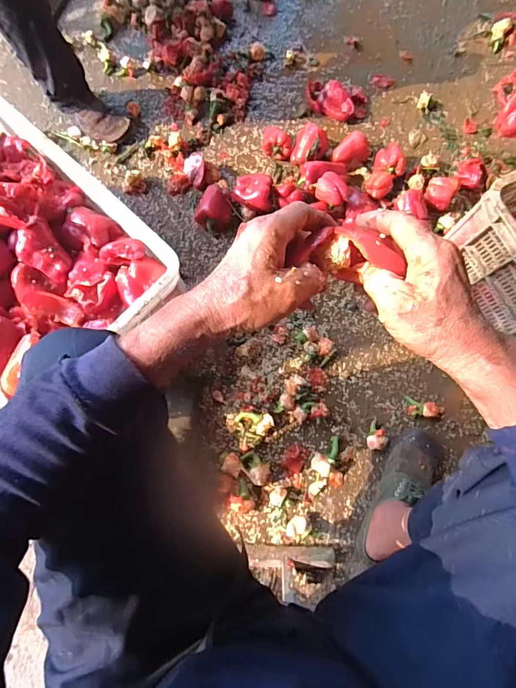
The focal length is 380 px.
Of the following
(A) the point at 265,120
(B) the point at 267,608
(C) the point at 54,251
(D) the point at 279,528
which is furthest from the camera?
(A) the point at 265,120

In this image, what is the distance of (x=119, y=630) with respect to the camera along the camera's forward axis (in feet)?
1.087

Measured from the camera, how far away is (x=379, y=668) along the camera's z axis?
0.363 m

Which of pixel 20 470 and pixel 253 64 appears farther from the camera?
pixel 253 64

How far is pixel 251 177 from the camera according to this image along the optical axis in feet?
2.757

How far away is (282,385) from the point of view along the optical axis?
79.1 centimetres

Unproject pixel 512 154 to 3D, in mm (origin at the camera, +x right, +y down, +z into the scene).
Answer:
(601, -448, 904)

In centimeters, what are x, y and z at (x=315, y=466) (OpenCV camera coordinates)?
(11.2, 23.8, 74.2)

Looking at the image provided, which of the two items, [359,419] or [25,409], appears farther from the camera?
[359,419]

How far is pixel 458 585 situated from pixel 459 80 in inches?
43.51

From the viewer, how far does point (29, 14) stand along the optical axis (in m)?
0.654

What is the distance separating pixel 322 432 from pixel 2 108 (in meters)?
0.803

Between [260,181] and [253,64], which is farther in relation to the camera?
[253,64]

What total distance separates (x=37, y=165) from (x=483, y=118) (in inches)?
38.72

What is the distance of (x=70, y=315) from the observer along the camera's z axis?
579 millimetres

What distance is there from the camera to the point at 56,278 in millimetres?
600

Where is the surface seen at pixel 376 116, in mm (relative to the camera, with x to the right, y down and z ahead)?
(289, -555, 933)

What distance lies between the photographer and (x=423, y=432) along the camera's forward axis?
0.757m

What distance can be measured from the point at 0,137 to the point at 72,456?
0.678 metres

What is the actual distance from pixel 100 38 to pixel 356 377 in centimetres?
102.8

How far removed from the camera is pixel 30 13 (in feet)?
2.152

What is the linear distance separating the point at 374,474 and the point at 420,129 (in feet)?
2.659

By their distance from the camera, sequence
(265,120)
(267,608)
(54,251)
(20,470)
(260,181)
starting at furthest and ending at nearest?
(265,120), (260,181), (54,251), (267,608), (20,470)
